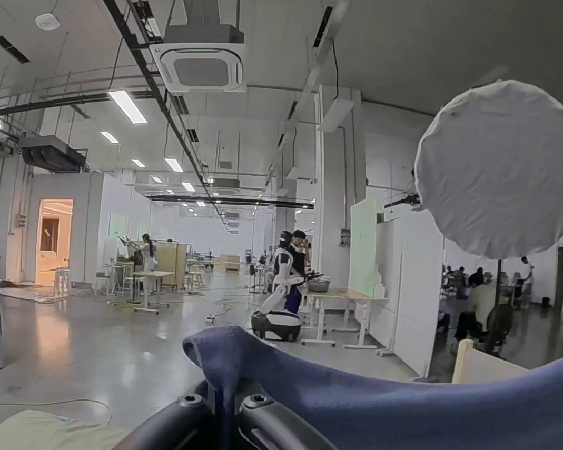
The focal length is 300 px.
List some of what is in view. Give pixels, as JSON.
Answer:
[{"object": "shirt", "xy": [225, 368]}]

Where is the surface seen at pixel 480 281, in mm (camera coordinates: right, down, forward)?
(2776, 698, 3566)

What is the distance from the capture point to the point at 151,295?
236.21 inches

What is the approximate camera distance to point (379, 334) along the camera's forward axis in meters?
4.00

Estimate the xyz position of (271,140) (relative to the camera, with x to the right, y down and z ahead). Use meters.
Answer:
(-0.229, -2.343, 8.180)

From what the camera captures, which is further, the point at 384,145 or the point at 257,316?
the point at 384,145

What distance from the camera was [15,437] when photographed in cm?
58.5

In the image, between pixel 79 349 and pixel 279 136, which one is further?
pixel 279 136

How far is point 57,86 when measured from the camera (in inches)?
198.44

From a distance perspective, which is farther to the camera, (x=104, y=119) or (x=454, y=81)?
(x=104, y=119)

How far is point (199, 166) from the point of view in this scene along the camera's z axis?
7.77 m

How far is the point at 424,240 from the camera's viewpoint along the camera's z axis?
3.08 meters

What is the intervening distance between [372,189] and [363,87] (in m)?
2.34

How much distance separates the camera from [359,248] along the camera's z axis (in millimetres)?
4606

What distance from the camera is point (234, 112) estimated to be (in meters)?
7.57

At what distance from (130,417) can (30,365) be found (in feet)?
4.62

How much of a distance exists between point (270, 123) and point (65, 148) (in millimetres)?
5308

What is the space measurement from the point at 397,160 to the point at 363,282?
13.325 feet
